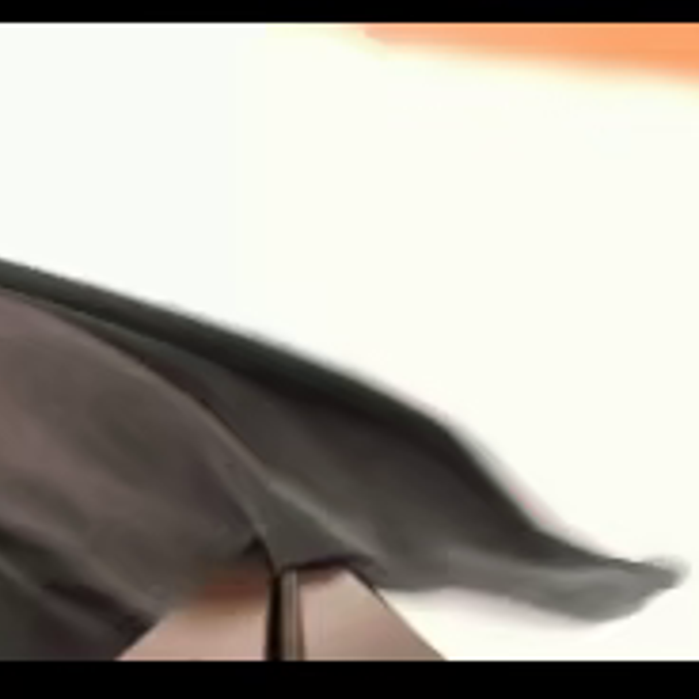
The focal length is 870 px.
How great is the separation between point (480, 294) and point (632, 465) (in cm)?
14.3

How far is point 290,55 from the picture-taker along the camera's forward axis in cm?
66.3

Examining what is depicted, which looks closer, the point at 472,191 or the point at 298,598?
the point at 298,598

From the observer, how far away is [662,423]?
1.762ft

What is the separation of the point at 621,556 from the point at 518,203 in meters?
0.23

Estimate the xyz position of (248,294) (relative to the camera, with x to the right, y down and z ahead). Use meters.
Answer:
(-0.071, -0.039, 0.613)

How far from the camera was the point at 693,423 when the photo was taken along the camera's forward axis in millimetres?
533

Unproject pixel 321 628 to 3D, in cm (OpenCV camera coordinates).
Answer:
(-0.5, 4.7, 14.3)

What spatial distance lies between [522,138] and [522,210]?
0.05 m

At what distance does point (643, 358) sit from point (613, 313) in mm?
34

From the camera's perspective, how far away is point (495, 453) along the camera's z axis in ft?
1.80

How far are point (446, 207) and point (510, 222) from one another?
0.147ft

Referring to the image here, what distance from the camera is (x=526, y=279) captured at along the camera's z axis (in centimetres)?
57.8

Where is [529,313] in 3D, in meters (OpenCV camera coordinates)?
(0.115, -0.023, 0.574)

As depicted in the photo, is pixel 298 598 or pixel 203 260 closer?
pixel 298 598

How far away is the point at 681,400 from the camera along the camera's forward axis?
21.18 inches

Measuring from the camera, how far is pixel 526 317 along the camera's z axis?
57.4 centimetres

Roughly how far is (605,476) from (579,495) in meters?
0.02

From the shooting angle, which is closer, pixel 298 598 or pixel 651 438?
pixel 298 598

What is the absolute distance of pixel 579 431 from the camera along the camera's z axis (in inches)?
21.59

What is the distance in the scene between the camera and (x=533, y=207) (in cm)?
58.6
